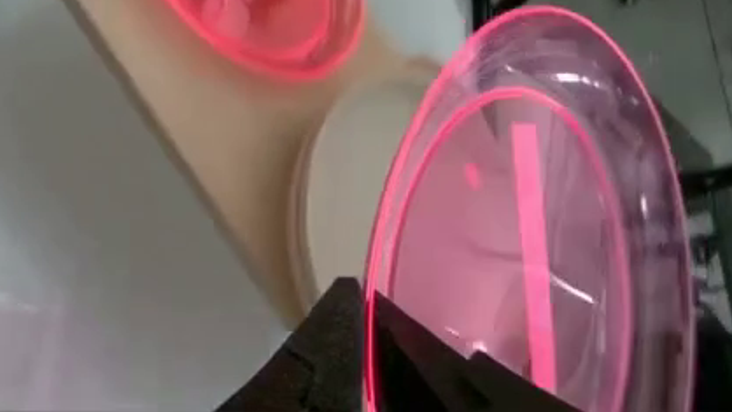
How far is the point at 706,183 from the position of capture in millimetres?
3037

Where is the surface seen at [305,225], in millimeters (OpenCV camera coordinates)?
(-29, 9, 264)

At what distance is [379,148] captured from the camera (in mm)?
343

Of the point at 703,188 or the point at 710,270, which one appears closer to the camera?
the point at 710,270

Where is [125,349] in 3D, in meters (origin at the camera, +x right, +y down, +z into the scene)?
(-0.161, 0.096, 0.362)

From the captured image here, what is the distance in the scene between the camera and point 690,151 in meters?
3.702

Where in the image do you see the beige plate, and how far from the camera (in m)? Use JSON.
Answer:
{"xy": [342, 198], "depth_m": 0.314}

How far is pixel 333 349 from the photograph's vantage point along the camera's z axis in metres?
0.075

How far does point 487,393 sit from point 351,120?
0.265m

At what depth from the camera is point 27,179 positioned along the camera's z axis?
0.341 m

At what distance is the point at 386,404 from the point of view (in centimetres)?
8.5

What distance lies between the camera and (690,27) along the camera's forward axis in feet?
14.500

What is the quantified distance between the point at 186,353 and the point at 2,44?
245mm

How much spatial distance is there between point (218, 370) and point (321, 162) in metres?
0.203

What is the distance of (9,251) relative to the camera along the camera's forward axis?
32.5 centimetres

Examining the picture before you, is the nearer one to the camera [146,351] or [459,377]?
[459,377]

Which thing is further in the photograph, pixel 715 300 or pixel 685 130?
pixel 685 130

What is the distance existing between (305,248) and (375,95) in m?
0.115
